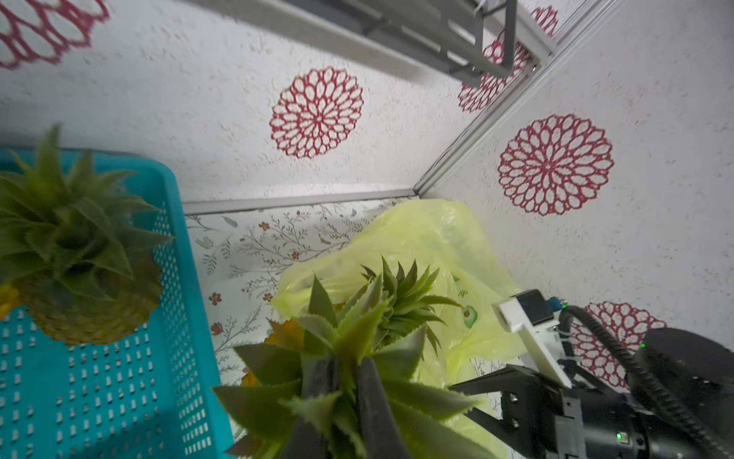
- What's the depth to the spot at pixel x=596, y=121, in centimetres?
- From the lens, the spot at pixel x=596, y=121 is about 51.4 cm away.
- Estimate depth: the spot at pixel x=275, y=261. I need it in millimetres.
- The range from the camera to the spot at pixel x=275, y=261 is 436 mm.
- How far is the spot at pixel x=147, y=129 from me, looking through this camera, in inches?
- The camera sees the spot at pixel x=147, y=129 at a depth of 12.5 in.
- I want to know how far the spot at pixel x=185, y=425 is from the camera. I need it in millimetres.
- The z-distance from the camera to the spot at pixel x=185, y=425 is 262 mm.
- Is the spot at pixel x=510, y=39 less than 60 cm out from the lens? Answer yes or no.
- Yes
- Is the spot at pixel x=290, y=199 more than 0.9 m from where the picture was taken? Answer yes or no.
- No
